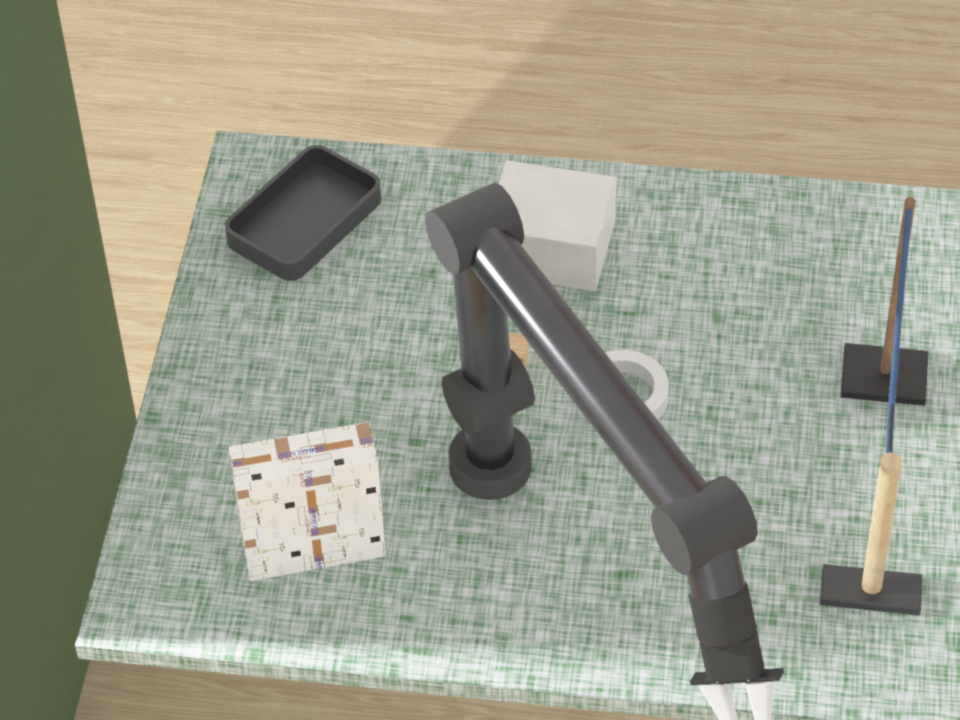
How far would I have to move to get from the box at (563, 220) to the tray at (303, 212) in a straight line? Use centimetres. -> 35 centimeters
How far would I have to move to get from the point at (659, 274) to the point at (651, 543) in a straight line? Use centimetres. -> 42 centimeters
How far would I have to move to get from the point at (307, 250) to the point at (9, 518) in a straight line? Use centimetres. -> 51 centimeters
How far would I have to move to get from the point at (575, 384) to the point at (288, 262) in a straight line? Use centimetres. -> 69 centimeters
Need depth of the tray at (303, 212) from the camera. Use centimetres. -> The tray at (303, 212) sits about 344 centimeters away.
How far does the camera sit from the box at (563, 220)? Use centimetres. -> I'd say 331 centimeters.
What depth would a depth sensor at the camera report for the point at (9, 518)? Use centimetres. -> Roughly 340 centimeters.
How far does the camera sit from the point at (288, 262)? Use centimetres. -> 334 centimeters.
